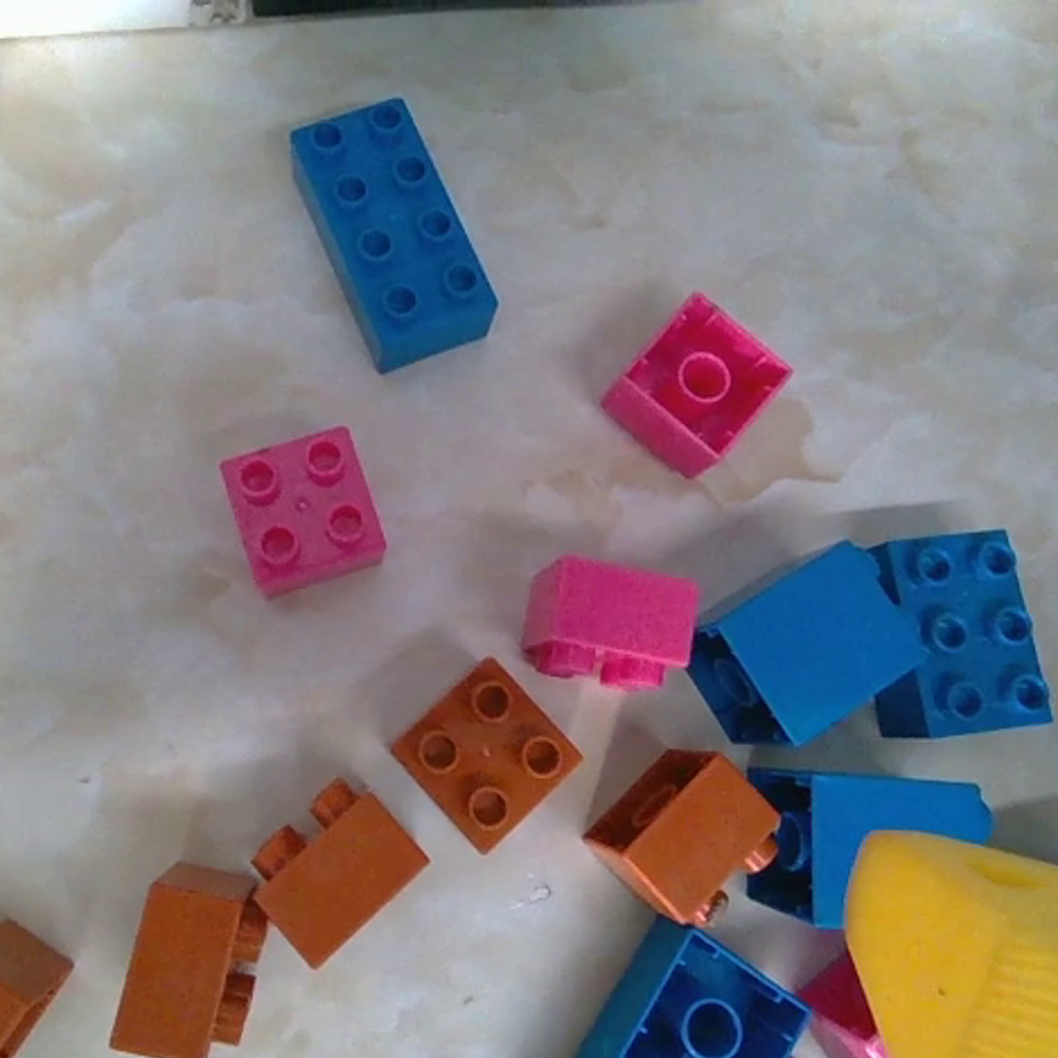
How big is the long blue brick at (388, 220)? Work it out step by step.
Actual size ≈ 6.6 cm
Opposite edges: (343, 116), (444, 350)
Size in pixels = √((444 - 343)² + (350 - 116)²) = 255 px
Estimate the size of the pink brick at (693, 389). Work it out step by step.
Actual size ≈ 3.7 cm
Opposite edges: (646, 447), (744, 329)
Size in pixels = √((744 - 646)² + (447 - 329)²) = 153 px
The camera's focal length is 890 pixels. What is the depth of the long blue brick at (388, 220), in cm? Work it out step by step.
Depth = focal length × actual size / size in pixels = 890 × 6.6 / 255 = 23.0 cm
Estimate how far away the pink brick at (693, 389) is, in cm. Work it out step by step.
Depth = focal length × actual size / size in pixels = 890 × 3.7 / 153 = 21.5 cm
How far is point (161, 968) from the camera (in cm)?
17.4
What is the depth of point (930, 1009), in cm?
8.2
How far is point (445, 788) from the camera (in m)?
0.196
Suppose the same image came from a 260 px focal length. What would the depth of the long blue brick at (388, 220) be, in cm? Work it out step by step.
Depth = focal length × actual size / size in pixels = 260 × 6.6 / 255 = 6.7 cm
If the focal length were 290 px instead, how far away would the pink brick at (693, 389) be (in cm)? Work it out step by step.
Depth = focal length × actual size / size in pixels = 290 × 3.7 / 153 = 7.0 cm
